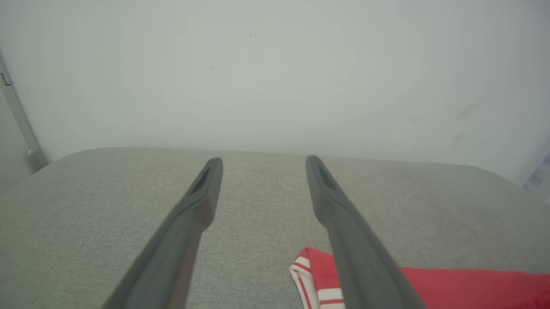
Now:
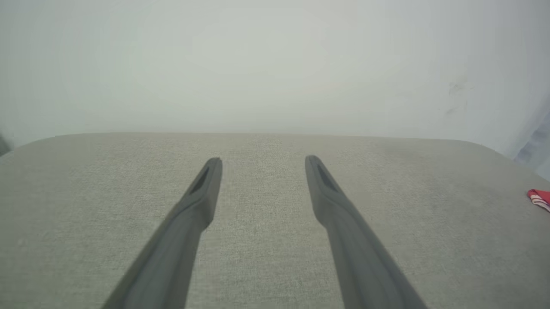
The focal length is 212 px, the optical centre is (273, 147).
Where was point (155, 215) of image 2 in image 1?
hidden
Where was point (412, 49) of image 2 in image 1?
[420, 79]
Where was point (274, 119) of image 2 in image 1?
[289, 139]
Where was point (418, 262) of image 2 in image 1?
[422, 277]
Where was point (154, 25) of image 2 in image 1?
[188, 53]
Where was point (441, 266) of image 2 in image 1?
[442, 281]
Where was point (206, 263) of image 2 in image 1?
[237, 266]
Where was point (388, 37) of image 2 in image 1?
[397, 68]
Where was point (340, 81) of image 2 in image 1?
[352, 106]
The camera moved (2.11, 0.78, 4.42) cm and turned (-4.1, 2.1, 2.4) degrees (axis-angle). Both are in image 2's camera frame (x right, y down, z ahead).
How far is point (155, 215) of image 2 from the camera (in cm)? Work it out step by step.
Same point in image 1: hidden, so can't triangulate
Depth ≈ 24.6 cm
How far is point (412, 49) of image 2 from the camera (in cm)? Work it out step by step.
Same point in image 1: (420, 79)
Lens distortion: small
Without the rotation = (420, 79) rotated by (4.1, -2.1, -2.4) degrees = (409, 58)
Disparity in y = 58 - 49 = 9 px, too small to triangulate
Depth ≈ 58.6 cm
